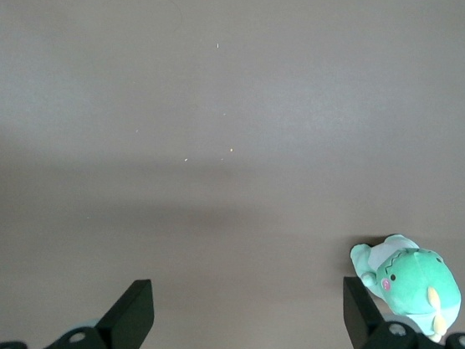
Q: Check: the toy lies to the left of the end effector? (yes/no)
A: No
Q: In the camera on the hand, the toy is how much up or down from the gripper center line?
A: In gripper coordinates, the vertical delta from the gripper's pointing axis to the toy is 12.3 cm down.
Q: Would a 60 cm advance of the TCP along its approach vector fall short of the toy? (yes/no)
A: No
